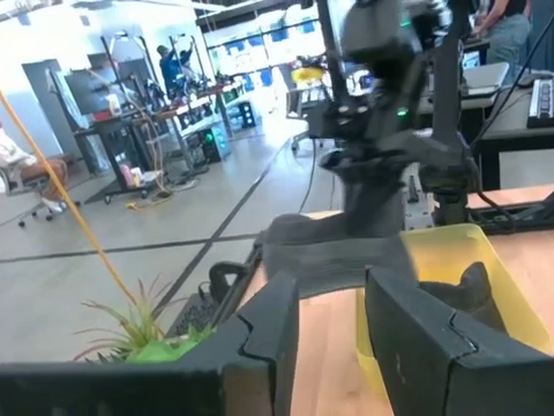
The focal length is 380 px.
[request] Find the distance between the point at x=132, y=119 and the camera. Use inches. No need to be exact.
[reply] 175 inches
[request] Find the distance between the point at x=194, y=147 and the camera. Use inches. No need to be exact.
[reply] 203 inches
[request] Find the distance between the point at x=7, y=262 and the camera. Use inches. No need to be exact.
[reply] 144 inches
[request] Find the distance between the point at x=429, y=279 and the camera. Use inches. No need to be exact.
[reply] 22 inches
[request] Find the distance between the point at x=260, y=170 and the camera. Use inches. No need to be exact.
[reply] 173 inches
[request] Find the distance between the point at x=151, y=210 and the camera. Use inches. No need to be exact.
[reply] 159 inches
